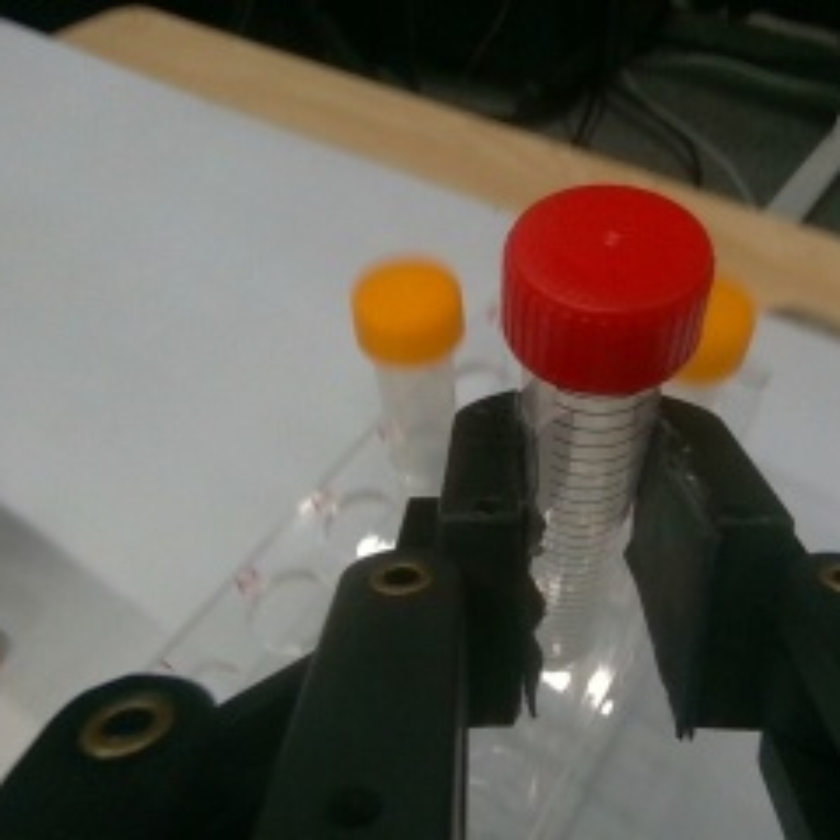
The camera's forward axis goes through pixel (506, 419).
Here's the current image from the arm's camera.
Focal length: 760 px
- Give the position of the orange-capped tube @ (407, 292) in the camera frame (x right, y down, z forward), in mm.
= [-18, -24, 142]
